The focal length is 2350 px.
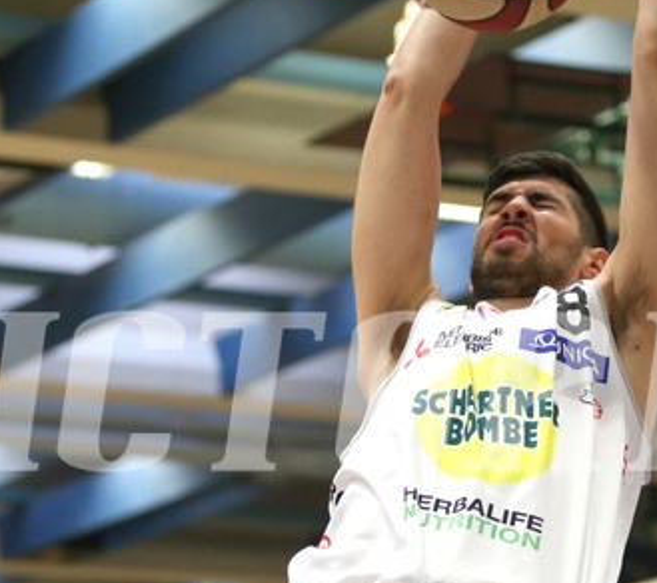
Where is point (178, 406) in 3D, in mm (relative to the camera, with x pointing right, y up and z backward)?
(-1070, -821, -16820)

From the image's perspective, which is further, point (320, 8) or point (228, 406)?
point (228, 406)

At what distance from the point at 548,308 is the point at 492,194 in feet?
1.30

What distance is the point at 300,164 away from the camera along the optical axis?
13.1m

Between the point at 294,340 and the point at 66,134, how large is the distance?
13.8ft

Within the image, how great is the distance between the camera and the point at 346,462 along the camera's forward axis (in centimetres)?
467

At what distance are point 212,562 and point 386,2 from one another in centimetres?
1178

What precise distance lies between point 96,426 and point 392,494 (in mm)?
12334

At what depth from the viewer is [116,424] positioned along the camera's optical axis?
16734mm

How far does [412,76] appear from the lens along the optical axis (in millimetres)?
5271

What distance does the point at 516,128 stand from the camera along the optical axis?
1297 cm

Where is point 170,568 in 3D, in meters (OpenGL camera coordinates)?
(-1.51, -2.65, -22.48)

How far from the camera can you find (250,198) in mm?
14580

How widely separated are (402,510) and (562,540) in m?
0.31

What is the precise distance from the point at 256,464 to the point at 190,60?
5.85m

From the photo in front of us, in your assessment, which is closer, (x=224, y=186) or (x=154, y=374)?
(x=224, y=186)

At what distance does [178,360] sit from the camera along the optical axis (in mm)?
16709

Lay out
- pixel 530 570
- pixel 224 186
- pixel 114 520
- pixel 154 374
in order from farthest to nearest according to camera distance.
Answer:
1. pixel 114 520
2. pixel 154 374
3. pixel 224 186
4. pixel 530 570

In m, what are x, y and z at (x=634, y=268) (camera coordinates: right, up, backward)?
(0.61, 0.05, -4.70)

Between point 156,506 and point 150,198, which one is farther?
point 156,506

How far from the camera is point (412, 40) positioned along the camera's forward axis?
534 centimetres

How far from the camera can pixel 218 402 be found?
55.3 ft

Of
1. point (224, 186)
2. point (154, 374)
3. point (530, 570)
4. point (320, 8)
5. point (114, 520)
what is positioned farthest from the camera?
point (114, 520)
